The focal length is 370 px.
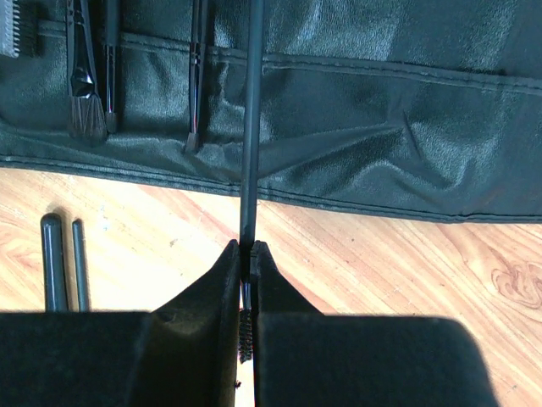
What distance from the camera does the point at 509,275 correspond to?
8.93 inches

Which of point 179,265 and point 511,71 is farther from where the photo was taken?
point 179,265

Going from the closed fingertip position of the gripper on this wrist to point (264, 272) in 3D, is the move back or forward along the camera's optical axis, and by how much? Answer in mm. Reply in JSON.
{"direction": "back", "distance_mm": 46}

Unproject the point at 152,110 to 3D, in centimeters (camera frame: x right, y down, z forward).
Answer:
(-5.9, -4.6, 17.9)

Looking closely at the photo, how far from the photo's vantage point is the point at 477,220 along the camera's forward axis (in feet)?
0.669

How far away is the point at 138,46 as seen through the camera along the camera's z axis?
0.168m

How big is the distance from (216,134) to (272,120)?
0.029 m

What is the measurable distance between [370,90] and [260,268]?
112 millimetres

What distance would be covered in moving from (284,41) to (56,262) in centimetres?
17.4

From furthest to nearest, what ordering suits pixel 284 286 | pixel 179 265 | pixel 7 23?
pixel 179 265 → pixel 7 23 → pixel 284 286

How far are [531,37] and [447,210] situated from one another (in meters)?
0.089

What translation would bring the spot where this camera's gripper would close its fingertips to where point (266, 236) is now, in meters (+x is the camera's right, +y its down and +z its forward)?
(0.006, 0.001, 0.064)

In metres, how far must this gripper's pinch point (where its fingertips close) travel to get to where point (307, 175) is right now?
0.063

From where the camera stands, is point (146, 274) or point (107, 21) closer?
point (107, 21)

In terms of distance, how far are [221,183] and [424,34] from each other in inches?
4.79

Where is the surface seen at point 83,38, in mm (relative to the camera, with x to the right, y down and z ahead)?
(-84, -74, 160)

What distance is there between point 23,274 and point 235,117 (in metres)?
0.165

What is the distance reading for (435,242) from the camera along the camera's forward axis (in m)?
0.217

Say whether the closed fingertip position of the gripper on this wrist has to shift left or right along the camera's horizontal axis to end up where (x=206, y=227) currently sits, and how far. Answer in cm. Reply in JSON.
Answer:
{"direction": "left", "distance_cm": 2.9}

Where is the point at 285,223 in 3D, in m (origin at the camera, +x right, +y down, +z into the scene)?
(0.008, 0.011, 0.210)

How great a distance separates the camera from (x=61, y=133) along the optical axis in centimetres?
18.0

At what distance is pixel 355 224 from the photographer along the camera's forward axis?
21.1cm

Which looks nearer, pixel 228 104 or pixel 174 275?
pixel 228 104

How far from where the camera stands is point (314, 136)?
7.22 inches

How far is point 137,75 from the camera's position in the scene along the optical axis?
0.569 feet

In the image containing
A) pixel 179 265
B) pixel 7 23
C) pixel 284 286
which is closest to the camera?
pixel 284 286

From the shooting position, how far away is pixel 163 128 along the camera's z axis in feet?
0.596
